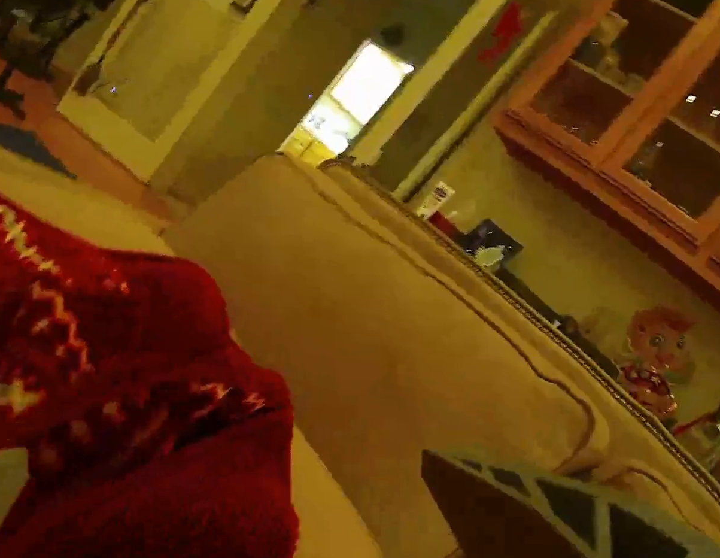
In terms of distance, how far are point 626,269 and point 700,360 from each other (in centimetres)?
39.8

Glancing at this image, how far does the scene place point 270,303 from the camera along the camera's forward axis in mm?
746

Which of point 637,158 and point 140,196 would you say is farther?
point 140,196

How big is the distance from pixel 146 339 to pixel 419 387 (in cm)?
36.8

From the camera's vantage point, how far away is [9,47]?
3.593 meters

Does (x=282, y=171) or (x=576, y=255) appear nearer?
(x=282, y=171)

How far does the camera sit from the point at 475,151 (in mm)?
2555

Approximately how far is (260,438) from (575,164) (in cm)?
200.1

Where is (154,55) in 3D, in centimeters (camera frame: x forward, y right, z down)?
(356.0, -126.9, -146.1)

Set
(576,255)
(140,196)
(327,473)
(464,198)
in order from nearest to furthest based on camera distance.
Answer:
1. (327,473)
2. (576,255)
3. (464,198)
4. (140,196)

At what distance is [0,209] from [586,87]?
218.4 cm

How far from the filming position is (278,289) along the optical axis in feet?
2.492

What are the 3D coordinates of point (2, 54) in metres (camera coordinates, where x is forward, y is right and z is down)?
(3.549, -2.396, -1.590)

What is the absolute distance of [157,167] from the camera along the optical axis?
3534 mm

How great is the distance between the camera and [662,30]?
2.059 meters

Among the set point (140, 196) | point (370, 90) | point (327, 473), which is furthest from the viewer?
point (370, 90)

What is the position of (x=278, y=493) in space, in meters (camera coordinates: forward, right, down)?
(0.278, -0.036, 0.105)

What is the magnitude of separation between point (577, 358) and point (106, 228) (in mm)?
684

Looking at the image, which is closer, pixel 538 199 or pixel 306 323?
pixel 306 323

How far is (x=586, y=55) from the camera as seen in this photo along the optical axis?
2.186 metres

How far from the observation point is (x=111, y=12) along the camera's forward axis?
3.842 m

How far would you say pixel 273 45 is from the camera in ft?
11.538

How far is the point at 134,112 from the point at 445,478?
3.978m
